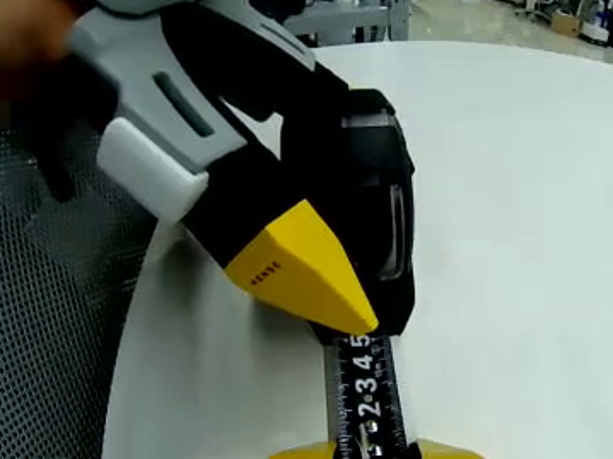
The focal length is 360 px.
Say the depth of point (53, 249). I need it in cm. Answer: Roughly 17.1 cm
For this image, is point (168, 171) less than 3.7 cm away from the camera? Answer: No
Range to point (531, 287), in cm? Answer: Roughly 15.0 cm
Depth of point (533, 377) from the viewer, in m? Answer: Roughly 0.119 m
